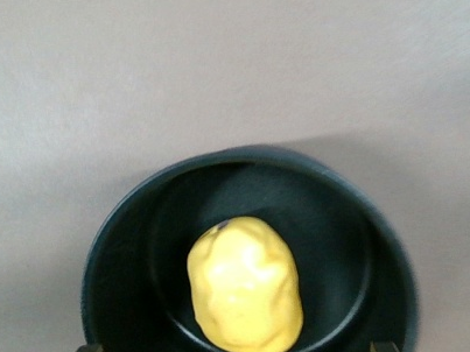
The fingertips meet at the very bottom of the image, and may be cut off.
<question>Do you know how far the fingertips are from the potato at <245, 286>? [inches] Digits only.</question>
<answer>3.4</answer>
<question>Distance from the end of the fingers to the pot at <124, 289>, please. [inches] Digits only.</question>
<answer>5.2</answer>
